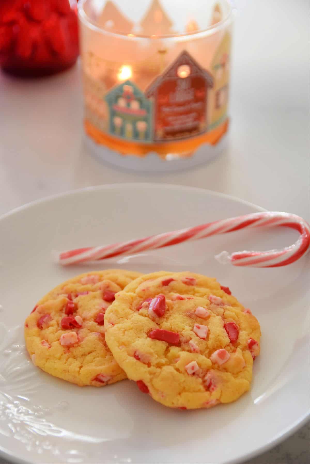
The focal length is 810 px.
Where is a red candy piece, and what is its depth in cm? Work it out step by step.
Pixel: (165, 336)
Edges: (149, 333), (179, 339)
Size in pixels = sqrt((179 - 149)^2 + (339 - 333)^2) = 31 px
Physical size ≈ 1.4 cm
Distance from the camera = focal length * physical size / size in pixels = 810 * 1.4 / 31 = 36.6 cm
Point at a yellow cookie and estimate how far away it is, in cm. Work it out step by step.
Pixel: (182, 338)
Edges: (113, 304), (251, 375)
Size in pixels = sqrt((251 - 113)^2 + (375 - 304)^2) = 155 px
Physical size ≈ 7.2 cm
Distance from the camera = focal length * physical size / size in pixels = 810 * 7.2 / 155 = 37.6 cm
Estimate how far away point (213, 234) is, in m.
0.432
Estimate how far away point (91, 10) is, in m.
0.493
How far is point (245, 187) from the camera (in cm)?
49.9
